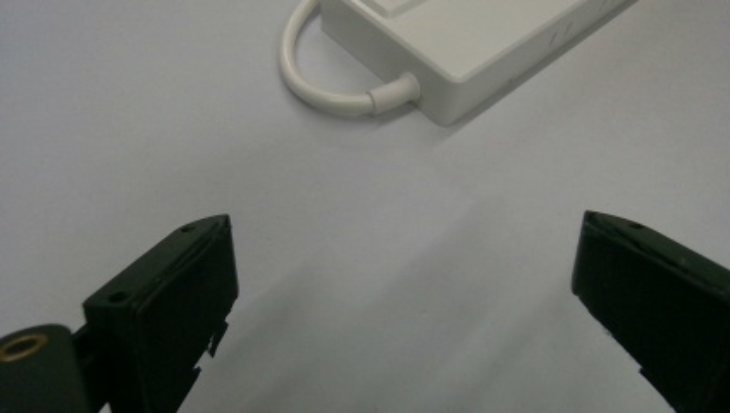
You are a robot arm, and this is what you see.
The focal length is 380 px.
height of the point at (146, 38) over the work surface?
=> It's 0 millimetres up.
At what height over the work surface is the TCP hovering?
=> The drop is 19 millimetres.
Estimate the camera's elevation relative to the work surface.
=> It's 122 millimetres up.
